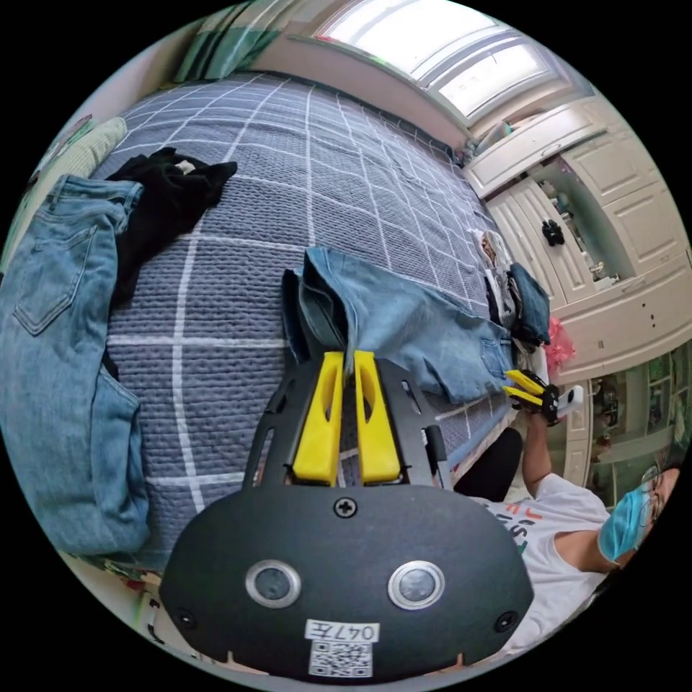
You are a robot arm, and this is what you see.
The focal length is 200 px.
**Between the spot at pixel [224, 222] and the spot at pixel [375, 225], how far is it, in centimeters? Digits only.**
31.4

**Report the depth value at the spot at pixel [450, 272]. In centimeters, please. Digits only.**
56.0

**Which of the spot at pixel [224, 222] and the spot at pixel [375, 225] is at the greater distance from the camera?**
spot at pixel [375, 225]

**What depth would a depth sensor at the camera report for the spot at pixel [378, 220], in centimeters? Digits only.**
41.9

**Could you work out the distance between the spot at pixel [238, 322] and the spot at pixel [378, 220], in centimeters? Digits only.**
39.2

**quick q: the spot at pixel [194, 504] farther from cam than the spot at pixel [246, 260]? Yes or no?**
No.

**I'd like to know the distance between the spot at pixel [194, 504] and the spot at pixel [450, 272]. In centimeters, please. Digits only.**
75.8

